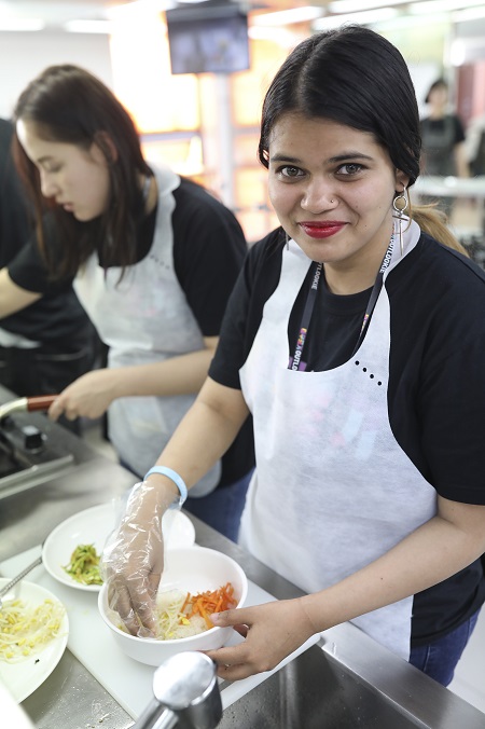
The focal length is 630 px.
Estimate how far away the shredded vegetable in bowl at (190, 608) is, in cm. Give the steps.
Edge pixels: (155, 617), (237, 604)
True size ≈ 12.9 cm
Size in the image = √((237 - 155)² + (617 - 604)²) = 83 px
Depth = focal length · true size / size in the image = 630 · 12.9 / 83 = 97.9 cm
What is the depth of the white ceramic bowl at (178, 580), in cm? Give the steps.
Edge pixels: (116, 641), (242, 571)
True size ≈ 23.2 cm
Size in the image = √((242 - 116)² + (641 - 571)²) = 144 px
Depth = focal length · true size / size in the image = 630 · 23.2 / 144 = 101.5 cm
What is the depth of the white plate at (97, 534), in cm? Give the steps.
Edge pixels: (49, 574), (180, 512)
True size ≈ 27.5 cm
Size in the image = √((180 - 49)² + (574 - 512)²) = 145 px
Depth = focal length · true size / size in the image = 630 · 27.5 / 145 = 119.5 cm
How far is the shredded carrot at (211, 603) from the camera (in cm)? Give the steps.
Edge pixels: (178, 616), (237, 602)
True size ≈ 9.4 cm
Size in the image = √((237 - 178)² + (616 - 602)²) = 61 px
Depth = focal length · true size / size in the image = 630 · 9.4 / 61 = 97.1 cm
